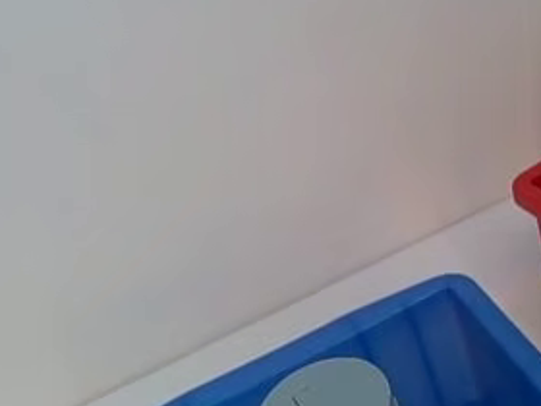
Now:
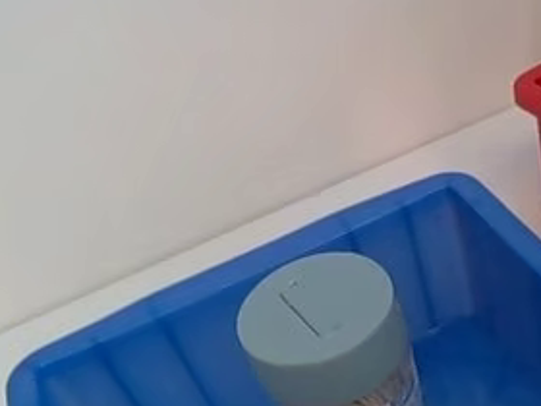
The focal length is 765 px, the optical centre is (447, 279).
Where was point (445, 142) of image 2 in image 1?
[459, 228]
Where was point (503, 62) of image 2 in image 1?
[511, 150]
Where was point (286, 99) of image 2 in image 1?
[309, 199]
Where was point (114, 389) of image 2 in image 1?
out of view
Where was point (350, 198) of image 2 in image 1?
[370, 285]
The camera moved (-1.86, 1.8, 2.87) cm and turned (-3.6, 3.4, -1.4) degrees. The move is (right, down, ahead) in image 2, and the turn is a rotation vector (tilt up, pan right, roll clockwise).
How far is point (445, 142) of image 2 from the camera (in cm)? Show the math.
Same point in image 1: (459, 228)
Lens distortion: small
Without the rotation = (459, 228) rotated by (3.6, -3.4, 1.4) degrees = (415, 179)
Disparity in y = 179 - 142 = 37 px
Pixels from centre = 179 - 279 = -100 px
Depth = (focal length × move down - pixels from centre × move ahead) / disparity = (765 × 1.8 - (-100) × 2.87) / 37 = (1377 - (-287)) / 37 = 1664 / 37 = 45.0 cm
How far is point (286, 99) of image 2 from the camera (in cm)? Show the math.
Same point in image 1: (309, 199)
Lens distortion: small
Without the rotation = (309, 199) rotated by (3.6, -3.4, 1.4) degrees = (263, 145)
Disparity in y = 145 - 99 = 46 px
Pixels from centre = 145 - 279 = -134 px
Depth = (focal length × move down - pixels from centre × move ahead) / disparity = (765 × 1.8 - (-134) × 2.87) / 46 = (1377 - (-384.58)) / 46 = 1761.58 / 46 = 38.3 cm
